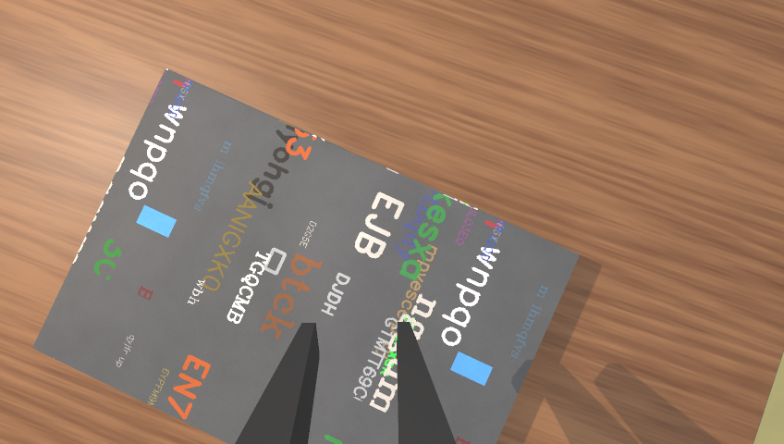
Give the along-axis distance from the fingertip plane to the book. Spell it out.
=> ten centimetres
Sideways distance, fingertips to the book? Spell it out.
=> left by five centimetres
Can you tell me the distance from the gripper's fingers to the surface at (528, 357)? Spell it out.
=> fourteen centimetres
